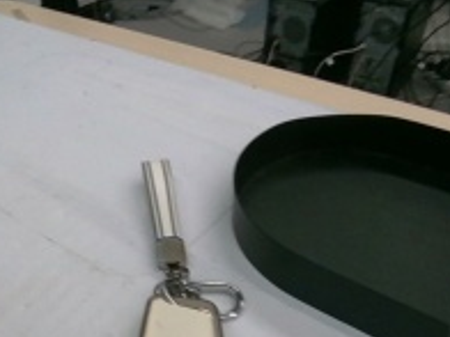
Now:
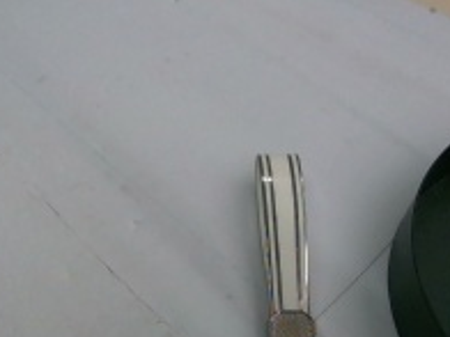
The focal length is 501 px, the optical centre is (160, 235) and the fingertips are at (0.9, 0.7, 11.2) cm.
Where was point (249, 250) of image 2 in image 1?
[141, 217]
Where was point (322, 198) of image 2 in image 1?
[188, 187]
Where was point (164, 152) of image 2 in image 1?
[81, 174]
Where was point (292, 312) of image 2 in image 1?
[170, 237]
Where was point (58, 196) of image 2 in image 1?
[9, 204]
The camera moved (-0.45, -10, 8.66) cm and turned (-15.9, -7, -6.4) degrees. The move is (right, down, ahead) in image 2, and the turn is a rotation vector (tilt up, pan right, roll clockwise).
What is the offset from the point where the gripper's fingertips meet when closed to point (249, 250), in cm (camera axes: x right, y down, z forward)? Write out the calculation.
In image 1: (141, 217)
Lens distortion: small
Without the rotation = (141, 217) rotated by (15.9, 7, 6.4) degrees = (214, 74)
Disparity in y = 74 - 250 = -176 px
Pixels from centre = 74 - 235 = -161 px
Depth = (focal length * move down - pixels from centre * move ahead) / disparity = (501 * (-10) - (-161) * 8.66) / (-176) = (-5010 - (-1394.26)) / (-176) = -3615.74 / (-176) = 20.5 cm
Right of the camera = (x - centre x) * depth / focal length = (249 - 160) * 20.5 / 501 = 3.6 cm
Down from the camera = (y - centre y) * depth / focal length = (250 - 235) * 20.5 / 501 = 0.6 cm
Offset = (right, down, depth) - fingertips = (3.6, 0.6, 20.5) - (0.9, 0.7, 11.2) = (2.7, -0.1, 9.3) cm
Between the fingers? no
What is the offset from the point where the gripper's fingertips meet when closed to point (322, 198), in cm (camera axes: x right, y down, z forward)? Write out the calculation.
In image 1: (188, 187)
Lens distortion: small
Without the rotation = (188, 187) rotated by (15.9, 7, 6.4) degrees = (268, 45)
Disparity in y = 45 - 198 = -153 px
Pixels from centre = 45 - 235 = -190 px
Depth = (focal length * move down - pixels from centre * move ahead) / disparity = (501 * (-10) - (-190) * 8.66) / (-153) = (-5010 - (-1645.4)) / (-153) = -3364.6 / (-153) = 22.0 cm
Right of the camera = (x - centre x) * depth / focal length = (322 - 160) * 22.0 / 501 = 7.1 cm
Down from the camera = (y - centre y) * depth / focal length = (198 - 235) * 22.0 / 501 = -1.6 cm
Offset = (right, down, depth) - fingertips = (7.1, -1.6, 22.0) - (0.9, 0.7, 11.2) = (6.2, -2.3, 10.8) cm
Between the fingers? no
